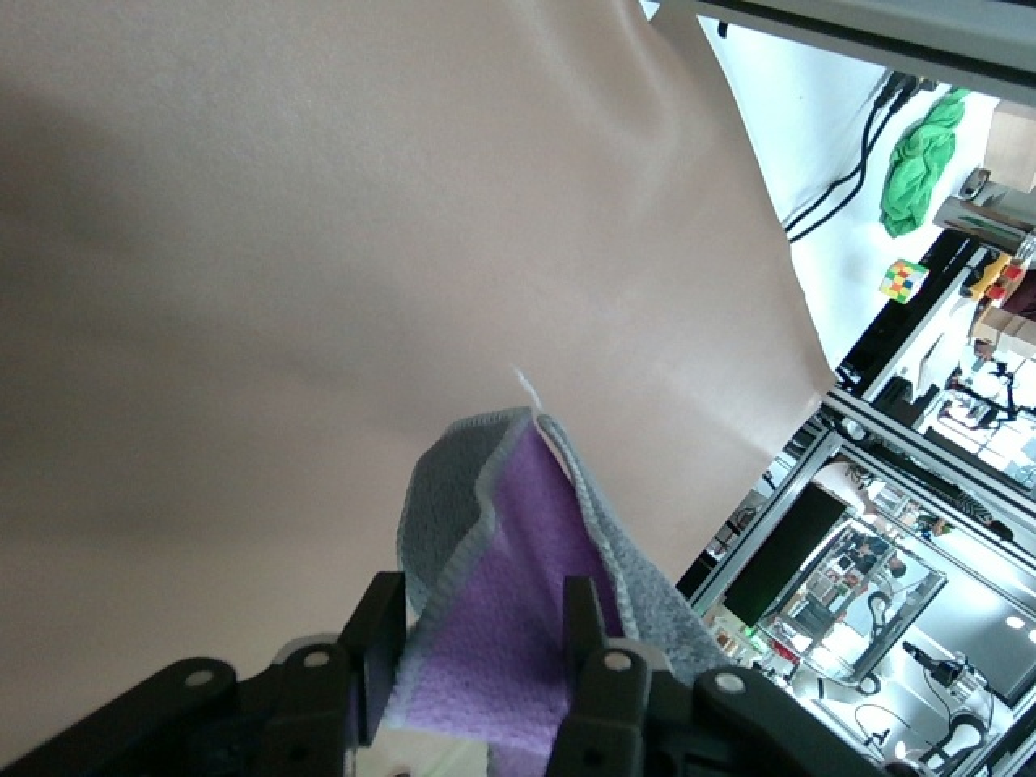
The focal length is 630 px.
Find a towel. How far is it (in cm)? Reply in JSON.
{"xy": [502, 522], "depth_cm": 16.5}
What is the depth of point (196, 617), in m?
0.44
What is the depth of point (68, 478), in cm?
32.8
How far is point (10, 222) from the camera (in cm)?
25.4
